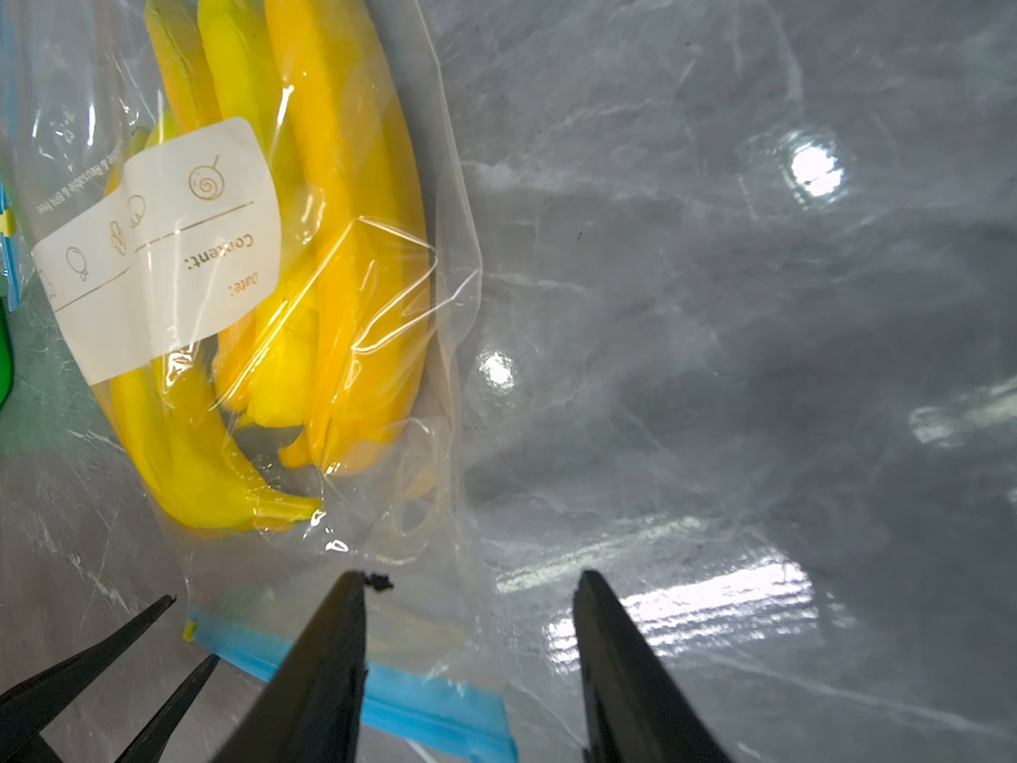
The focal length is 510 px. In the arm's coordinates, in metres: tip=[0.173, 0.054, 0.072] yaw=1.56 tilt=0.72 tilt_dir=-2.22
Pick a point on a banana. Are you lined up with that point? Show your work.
Banana: pixel (373, 284)
Where the gripper would land, going straight down: (604, 483)
Gap right in the image ~ -0.063 m
Gap up in the image ~ 0.052 m
Image right, in the arm's axes = (cos(yaw), sin(yaw)) = (cos(1.56), sin(1.56)) = (0.011, 1.000)
Image up, in the arm's axes = (-sin(yaw), cos(yaw)) = (-1.000, 0.011)
Move = gap right * image right + gap up * image up = -0.063 * (0.011, 1.000) + 0.052 * (-1.000, 0.011) = (-0.053, -0.062) m
New position = tip + move = (0.173, 0.054) + (-0.053, -0.062) = (0.120, -0.008) m
Distance to move = sqrt((-0.053)**2 + (-0.062)**2) = 0.082 m
Lined up (within 0.02 m)? 0.082 >= 0.02, so no
